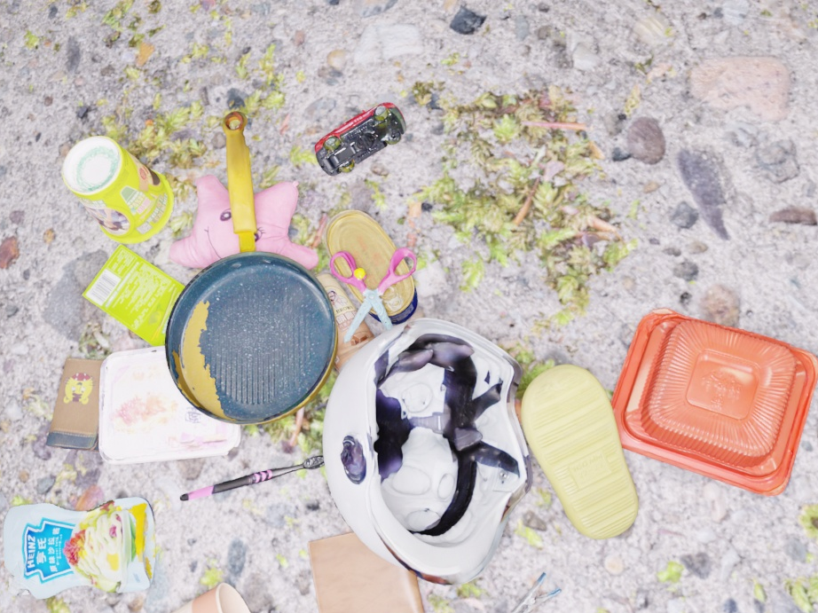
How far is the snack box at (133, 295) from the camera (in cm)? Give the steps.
Edge pixels: (84, 290), (163, 344)
True span ≈ 12.2 cm
Span in pixels = √((163 - 84)² + (344 - 290)²) = 96 px
Focal length ≈ 810 px
Distance = focal length · true span / span in pixels = 810 · 12.2 / 96 = 102.9 cm
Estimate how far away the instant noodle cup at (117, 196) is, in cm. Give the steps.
Edge pixels: (80, 140), (157, 233)
True span ≈ 15.4 cm
Span in pixels = √((157 - 80)² + (233 - 140)²) = 121 px
Distance = focal length · true span / span in pixels = 810 · 15.4 / 121 = 103.1 cm
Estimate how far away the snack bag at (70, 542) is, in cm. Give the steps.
Edge pixels: (2, 553), (156, 544)
True span ≈ 18.2 cm
Span in pixels = √((156 - 2)² + (553 - 544)²) = 154 px
Distance = focal length · true span / span in pixels = 810 · 18.2 / 154 = 95.7 cm
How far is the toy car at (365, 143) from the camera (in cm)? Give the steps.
Edge pixels: (318, 163), (402, 113)
True span ≈ 12.2 cm
Span in pixels = √((402 - 318)² + (163 - 113)²) = 98 px
Distance = focal length · true span / span in pixels = 810 · 12.2 / 98 = 100.8 cm
